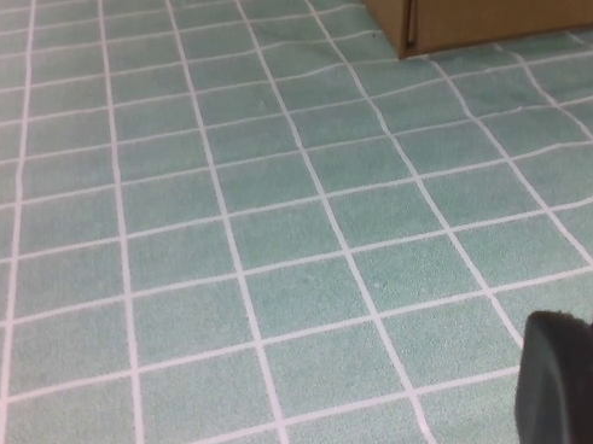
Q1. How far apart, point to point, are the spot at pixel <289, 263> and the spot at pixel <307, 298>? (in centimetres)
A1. 2.3cm

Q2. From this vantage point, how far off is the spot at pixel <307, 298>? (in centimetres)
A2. 29.9cm

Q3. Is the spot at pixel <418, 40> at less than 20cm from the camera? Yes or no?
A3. no

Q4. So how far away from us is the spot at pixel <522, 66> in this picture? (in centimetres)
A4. 43.4cm

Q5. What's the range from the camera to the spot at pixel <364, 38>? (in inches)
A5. 18.6in

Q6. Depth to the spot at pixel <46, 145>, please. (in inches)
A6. 15.5in

